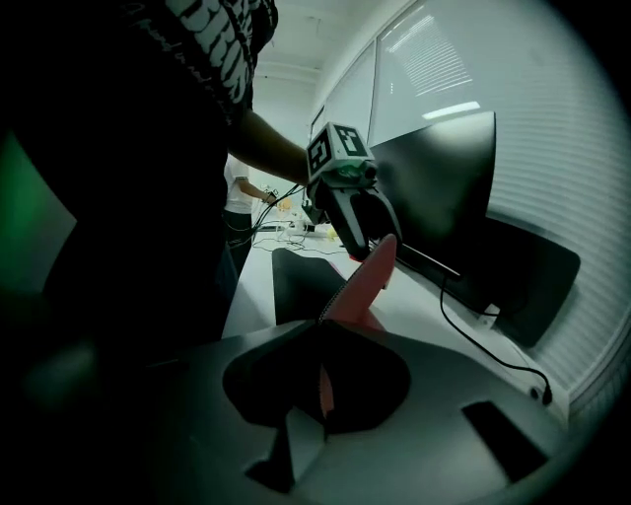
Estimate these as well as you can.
3D dist point 434,295 to point 254,283:
50 centimeters
distance camera to point 434,295:
36 centimeters
point 325,166/point 436,134 closer to camera:
point 325,166
nearer item, point 395,227 vs point 254,283:
point 395,227
true distance point 431,187 to point 281,271:
46 centimeters
real distance point 436,134 to point 325,166:
37 centimeters
